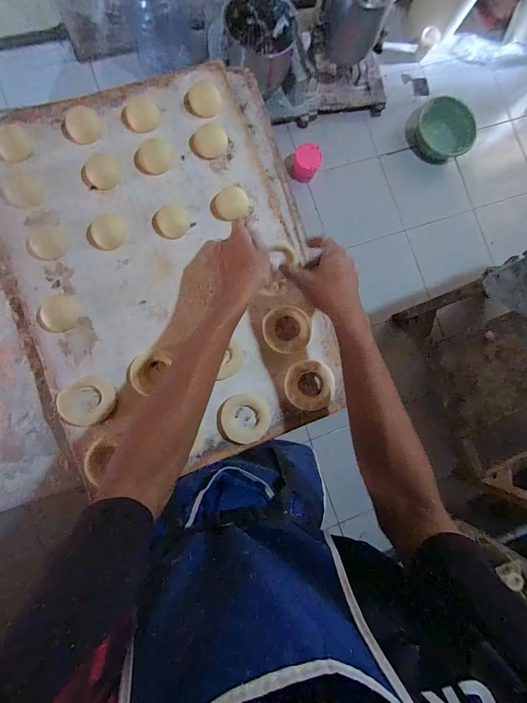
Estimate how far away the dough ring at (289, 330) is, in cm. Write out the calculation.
Opposite edges: (262, 330), (311, 330)
True span ≈ 7.6 cm
Span in pixels = 311 − 262 = 49 px
Focal length ≈ 320 px
Distance = focal length × true span ÷ span in pixels = 320 × 7.6 ÷ 49 = 49.6 cm
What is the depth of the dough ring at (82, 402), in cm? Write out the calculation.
Opposite edges: (55, 402), (115, 402)
True span ≈ 8.6 cm
Span in pixels = 115 − 55 = 60 px
Distance = focal length × true span ÷ span in pixels = 320 × 8.6 ÷ 60 = 45.9 cm
